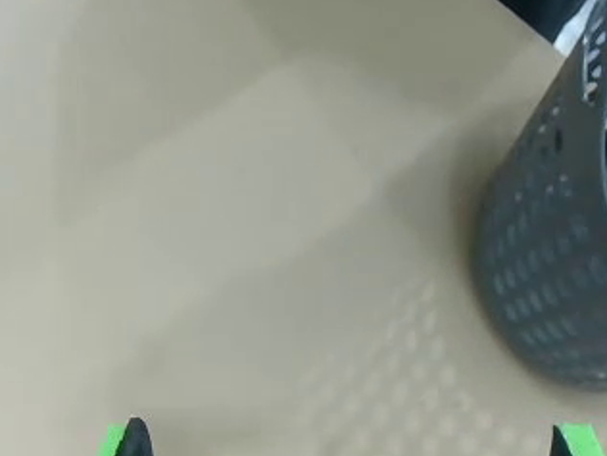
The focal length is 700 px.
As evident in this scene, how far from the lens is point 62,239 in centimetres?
44.7

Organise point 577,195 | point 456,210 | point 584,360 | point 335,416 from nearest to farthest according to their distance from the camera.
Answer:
point 577,195 < point 584,360 < point 335,416 < point 456,210

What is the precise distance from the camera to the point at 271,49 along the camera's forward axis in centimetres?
51.7

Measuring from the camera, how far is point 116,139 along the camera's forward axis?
474 mm

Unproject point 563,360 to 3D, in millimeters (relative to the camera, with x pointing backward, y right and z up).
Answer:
(-410, 162, -83)

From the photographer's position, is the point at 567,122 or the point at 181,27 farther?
the point at 181,27

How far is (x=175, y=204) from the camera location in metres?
0.47

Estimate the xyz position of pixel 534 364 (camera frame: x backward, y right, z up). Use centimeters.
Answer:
(-46.0, 16.1, -9.5)

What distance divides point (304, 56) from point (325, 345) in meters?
0.22

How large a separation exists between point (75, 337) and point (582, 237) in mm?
309

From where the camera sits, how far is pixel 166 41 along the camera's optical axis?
19.86 inches

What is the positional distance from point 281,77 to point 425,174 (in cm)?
12.8

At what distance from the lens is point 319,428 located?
436 millimetres

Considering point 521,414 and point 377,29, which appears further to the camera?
point 377,29

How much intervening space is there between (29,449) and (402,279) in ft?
0.90

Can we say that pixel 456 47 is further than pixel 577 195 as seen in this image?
Yes

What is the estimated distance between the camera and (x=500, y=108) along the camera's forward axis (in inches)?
20.99

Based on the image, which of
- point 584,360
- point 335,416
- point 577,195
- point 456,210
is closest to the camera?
point 577,195

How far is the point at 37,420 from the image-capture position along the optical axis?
1.339 ft

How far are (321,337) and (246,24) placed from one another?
0.24m

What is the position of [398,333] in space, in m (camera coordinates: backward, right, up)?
(-0.464, 0.064, -0.071)

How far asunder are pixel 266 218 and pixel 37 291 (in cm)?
16.1

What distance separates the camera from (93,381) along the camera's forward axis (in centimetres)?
42.2
